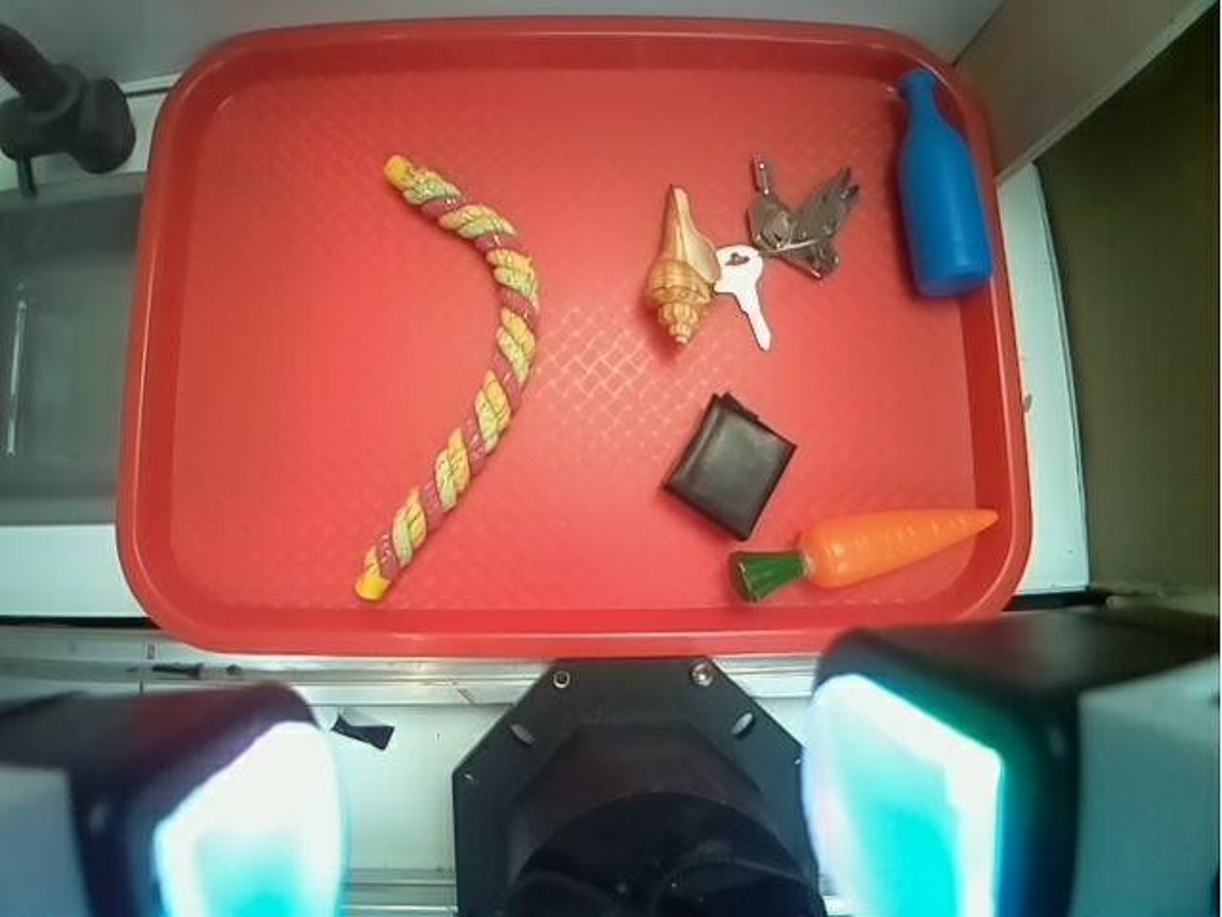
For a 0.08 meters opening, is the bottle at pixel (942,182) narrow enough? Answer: yes
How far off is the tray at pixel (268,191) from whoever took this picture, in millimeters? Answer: 298 millimeters
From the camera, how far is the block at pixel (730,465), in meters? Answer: 0.267 meters
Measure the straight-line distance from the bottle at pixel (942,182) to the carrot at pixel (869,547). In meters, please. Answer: 0.174 meters
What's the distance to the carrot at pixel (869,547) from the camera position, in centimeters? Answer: 26.2 centimeters
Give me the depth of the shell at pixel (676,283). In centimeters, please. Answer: 26.2 centimeters
